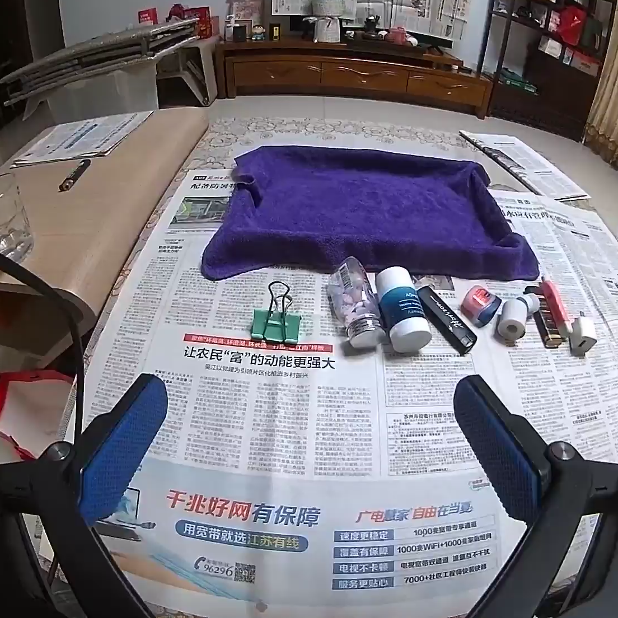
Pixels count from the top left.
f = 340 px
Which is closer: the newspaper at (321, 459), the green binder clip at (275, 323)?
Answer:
The newspaper.
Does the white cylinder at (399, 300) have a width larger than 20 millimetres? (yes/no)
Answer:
Yes.
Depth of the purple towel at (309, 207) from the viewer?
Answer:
42.9 centimetres.
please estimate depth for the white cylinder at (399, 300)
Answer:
29.1 centimetres.
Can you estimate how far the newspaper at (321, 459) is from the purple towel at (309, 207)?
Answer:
30.1 centimetres.
